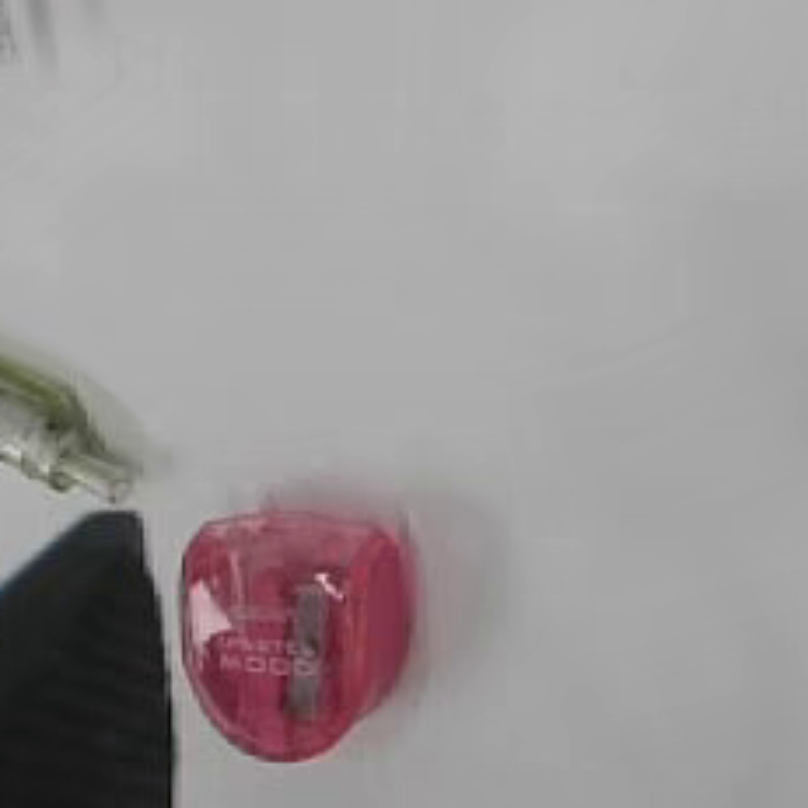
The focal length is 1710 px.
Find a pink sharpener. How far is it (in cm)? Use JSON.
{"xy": [295, 631], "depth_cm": 29.2}
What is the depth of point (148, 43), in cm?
30.9
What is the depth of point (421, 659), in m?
0.305
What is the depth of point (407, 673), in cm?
30.6
